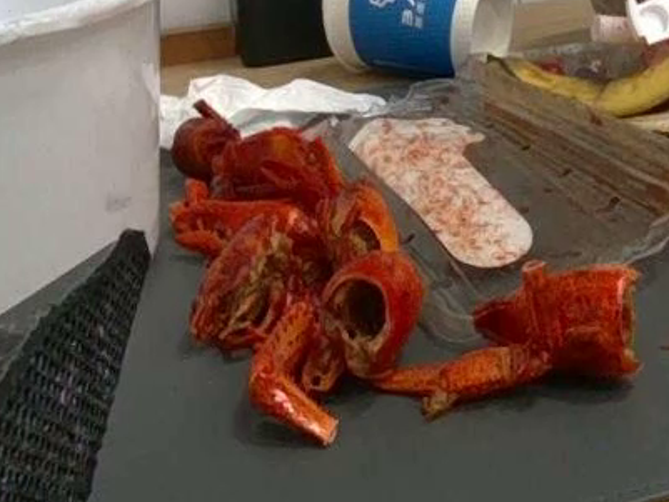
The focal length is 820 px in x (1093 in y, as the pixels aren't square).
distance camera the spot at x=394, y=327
9.2 in.

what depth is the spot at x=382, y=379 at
9.5 in.

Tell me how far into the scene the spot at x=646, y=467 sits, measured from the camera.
7.7 in.

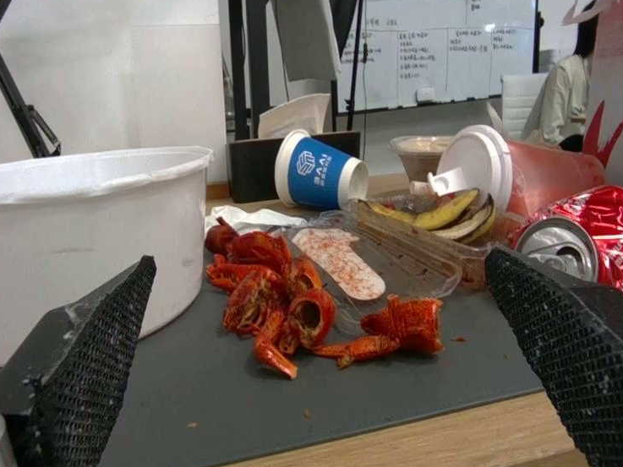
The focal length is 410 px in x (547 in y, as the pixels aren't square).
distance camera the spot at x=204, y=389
8.9 in.

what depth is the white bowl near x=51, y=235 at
8.6 in.

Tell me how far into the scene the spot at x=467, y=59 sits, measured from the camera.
113.6 in.

